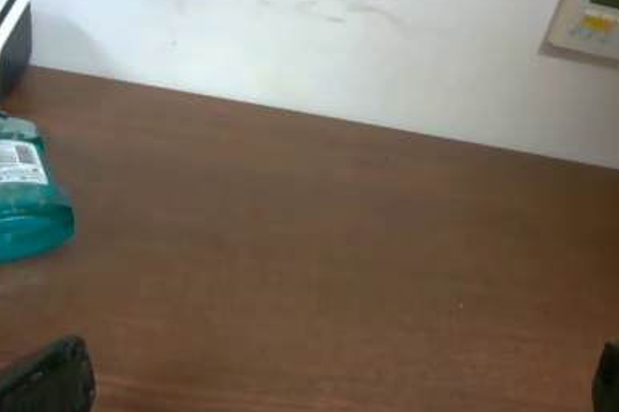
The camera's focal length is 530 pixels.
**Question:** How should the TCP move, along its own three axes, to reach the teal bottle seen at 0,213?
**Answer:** left 20.4 cm; down 7.9 cm; forward 19.8 cm

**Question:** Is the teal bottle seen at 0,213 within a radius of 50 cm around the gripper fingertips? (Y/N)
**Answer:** Y

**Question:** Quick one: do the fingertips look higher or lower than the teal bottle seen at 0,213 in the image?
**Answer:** lower

